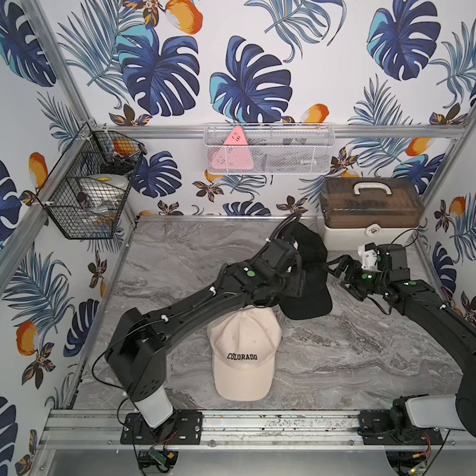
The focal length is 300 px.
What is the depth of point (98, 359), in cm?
44.9
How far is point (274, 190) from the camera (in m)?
1.17
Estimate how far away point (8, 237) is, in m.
0.65
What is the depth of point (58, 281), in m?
0.82
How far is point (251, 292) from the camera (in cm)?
56.9
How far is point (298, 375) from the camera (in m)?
0.85
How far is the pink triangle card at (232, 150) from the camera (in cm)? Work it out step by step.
Opposite edges: (232, 130), (232, 169)
Physical size ~ 11.6 cm
Apparent size = 169 - 130 = 39 px
Depth = focal length * physical size / apparent size = 300 * 11.6 / 39 = 89.2 cm
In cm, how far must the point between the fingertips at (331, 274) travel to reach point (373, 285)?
15.3
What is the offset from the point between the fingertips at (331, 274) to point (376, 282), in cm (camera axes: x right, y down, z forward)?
7.3, 0.8, -14.4
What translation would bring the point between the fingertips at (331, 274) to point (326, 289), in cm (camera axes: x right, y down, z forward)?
2.0, 6.3, 15.3
